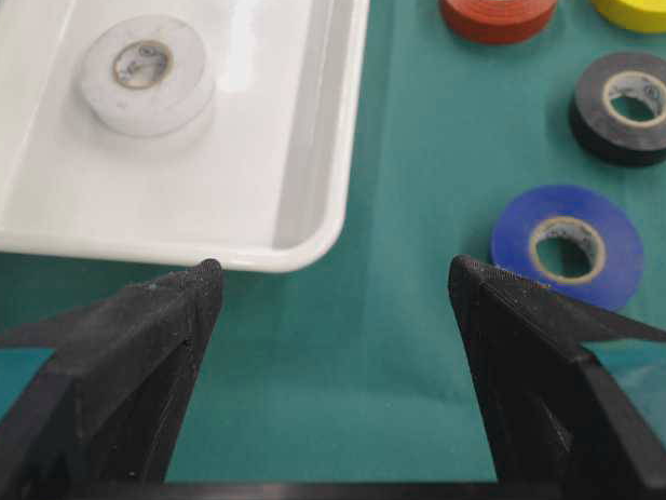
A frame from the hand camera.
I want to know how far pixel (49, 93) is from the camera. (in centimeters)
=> 42.2
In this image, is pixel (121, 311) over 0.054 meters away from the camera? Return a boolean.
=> True
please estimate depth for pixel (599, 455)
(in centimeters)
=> 9.3
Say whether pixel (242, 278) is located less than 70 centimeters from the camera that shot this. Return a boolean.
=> True
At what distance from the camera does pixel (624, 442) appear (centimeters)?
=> 8.8
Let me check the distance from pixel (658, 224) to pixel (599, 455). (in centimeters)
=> 30.6
